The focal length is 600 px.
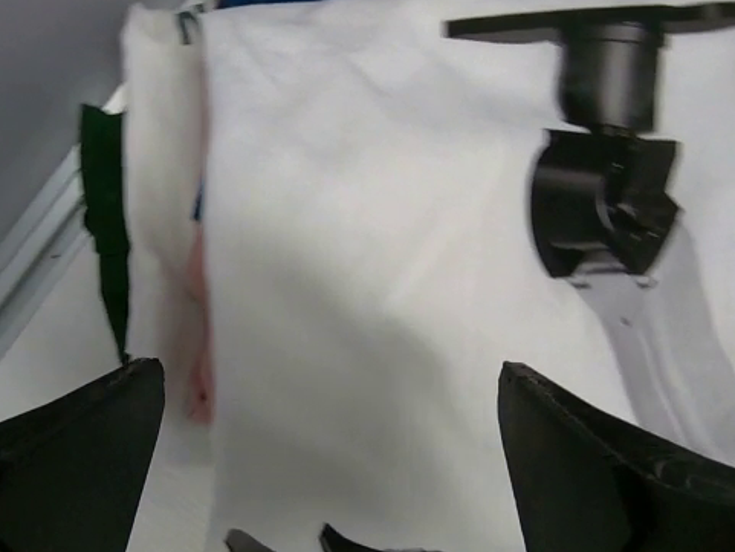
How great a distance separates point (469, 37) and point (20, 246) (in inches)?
9.21

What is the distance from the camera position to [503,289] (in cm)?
20.8

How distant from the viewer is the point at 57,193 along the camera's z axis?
0.30 metres

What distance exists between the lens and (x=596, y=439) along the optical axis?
9.3 cm

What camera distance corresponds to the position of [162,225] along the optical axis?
261 mm

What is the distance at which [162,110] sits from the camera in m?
0.26

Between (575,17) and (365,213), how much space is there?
101 millimetres

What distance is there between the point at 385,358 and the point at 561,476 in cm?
10.5

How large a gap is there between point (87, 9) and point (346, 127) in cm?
14.4

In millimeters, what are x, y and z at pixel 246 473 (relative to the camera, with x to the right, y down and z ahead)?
(-41, 68, 201)

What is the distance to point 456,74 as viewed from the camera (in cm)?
21.4

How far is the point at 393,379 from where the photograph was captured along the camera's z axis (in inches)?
8.06

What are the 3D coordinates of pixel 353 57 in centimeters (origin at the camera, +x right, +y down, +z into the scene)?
(-0.5, -7.5, 21.1)

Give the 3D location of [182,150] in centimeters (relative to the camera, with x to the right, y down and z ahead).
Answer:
(-7.8, -5.3, 25.4)

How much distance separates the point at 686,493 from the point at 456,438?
14.1 centimetres

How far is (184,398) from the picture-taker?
0.878 feet

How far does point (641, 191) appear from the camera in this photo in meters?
0.21

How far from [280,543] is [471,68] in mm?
178
